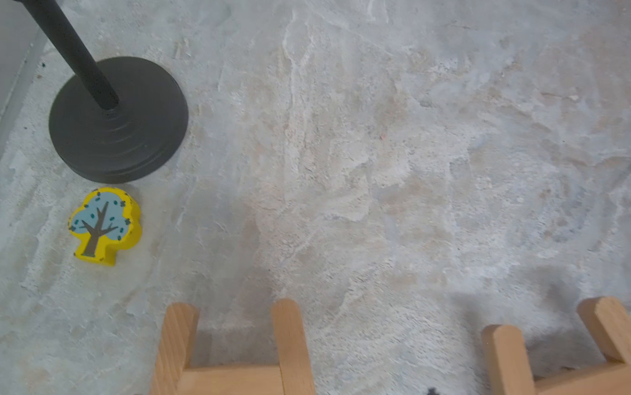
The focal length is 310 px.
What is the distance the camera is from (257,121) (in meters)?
0.28

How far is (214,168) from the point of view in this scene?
255 mm

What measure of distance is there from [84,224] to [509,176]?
341 millimetres

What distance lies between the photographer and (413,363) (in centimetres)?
21.2

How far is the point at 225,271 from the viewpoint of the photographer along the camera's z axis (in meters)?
0.22

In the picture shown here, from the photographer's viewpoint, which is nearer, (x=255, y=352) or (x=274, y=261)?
(x=255, y=352)

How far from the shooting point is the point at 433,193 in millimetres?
264

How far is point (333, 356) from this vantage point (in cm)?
20.8

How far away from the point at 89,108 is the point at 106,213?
93 mm

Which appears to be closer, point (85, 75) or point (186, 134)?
point (85, 75)

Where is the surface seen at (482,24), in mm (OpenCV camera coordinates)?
(164, -159, 343)

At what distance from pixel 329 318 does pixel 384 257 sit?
61 mm

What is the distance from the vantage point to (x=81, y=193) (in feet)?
0.78

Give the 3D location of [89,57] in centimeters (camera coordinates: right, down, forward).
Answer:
(-15.9, -9.1, 21.1)

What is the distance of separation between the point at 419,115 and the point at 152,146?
23.1 cm

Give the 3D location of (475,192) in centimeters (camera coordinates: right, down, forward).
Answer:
(12.9, -0.2, 26.8)

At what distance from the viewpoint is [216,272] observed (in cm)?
22.2

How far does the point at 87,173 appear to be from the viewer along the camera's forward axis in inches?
9.28

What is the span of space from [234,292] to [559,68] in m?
0.36

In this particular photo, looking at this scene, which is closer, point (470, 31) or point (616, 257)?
point (616, 257)

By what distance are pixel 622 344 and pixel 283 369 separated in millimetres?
209

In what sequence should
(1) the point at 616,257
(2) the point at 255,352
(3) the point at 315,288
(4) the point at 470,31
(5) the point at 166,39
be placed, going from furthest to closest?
(4) the point at 470,31, (5) the point at 166,39, (1) the point at 616,257, (3) the point at 315,288, (2) the point at 255,352

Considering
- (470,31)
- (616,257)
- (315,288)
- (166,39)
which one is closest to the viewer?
(315,288)
